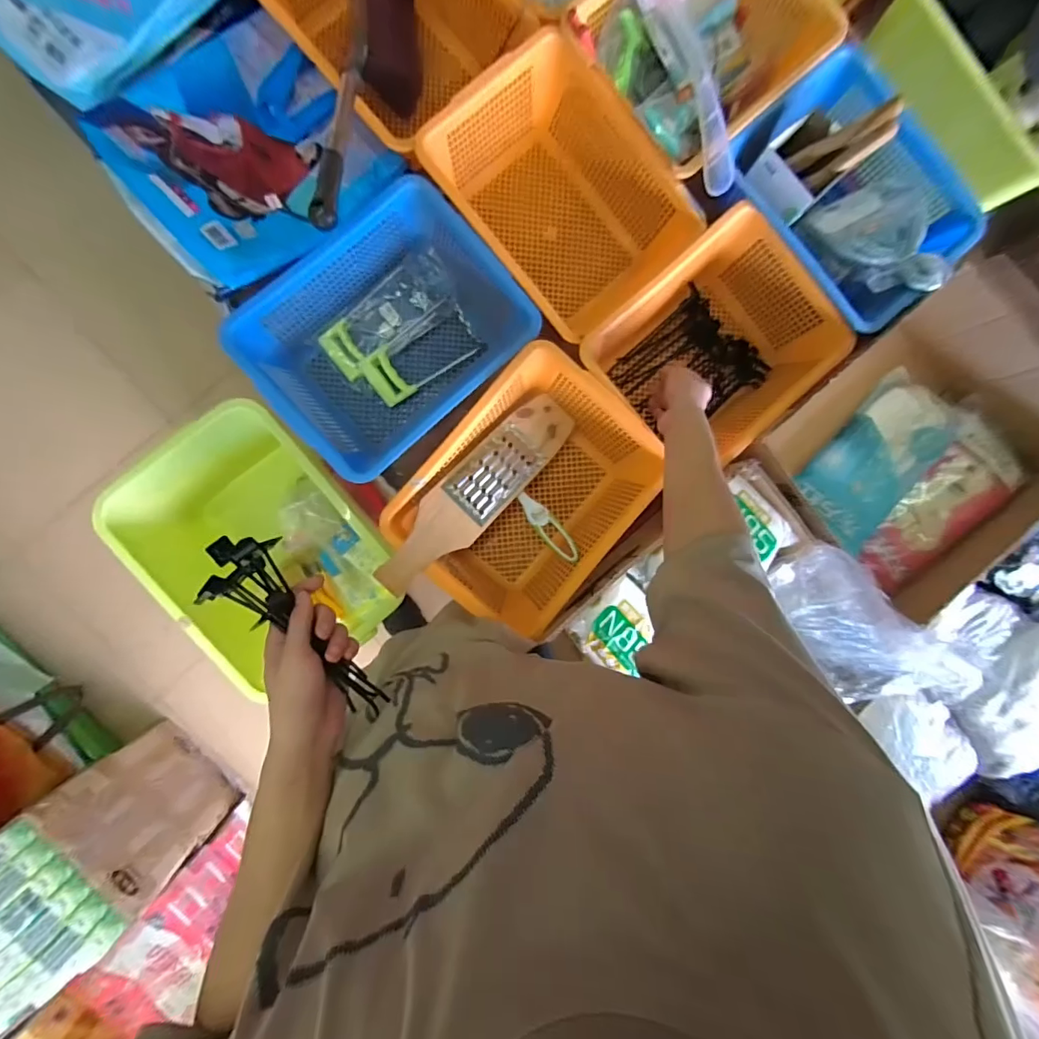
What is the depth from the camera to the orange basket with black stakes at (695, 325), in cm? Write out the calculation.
Edges: (639, 416), (805, 269)
Real size across the view ≈ 36.4 cm
Size in pixels = √((805 - 639)² + (416 - 269)²) = 222 px
Focal length ≈ 460 px
Distance from the camera = focal length × real size / size in pixels = 460 × 36.4 / 222 = 75.4 cm
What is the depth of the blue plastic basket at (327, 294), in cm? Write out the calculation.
Edges: (278, 417), (488, 247)
Real size across the view ≈ 41.6 cm
Size in pixels = √((488 - 278)² + (417 - 247)²) = 270 px
Distance from the camera = focal length × real size / size in pixels = 460 × 41.6 / 270 = 70.9 cm
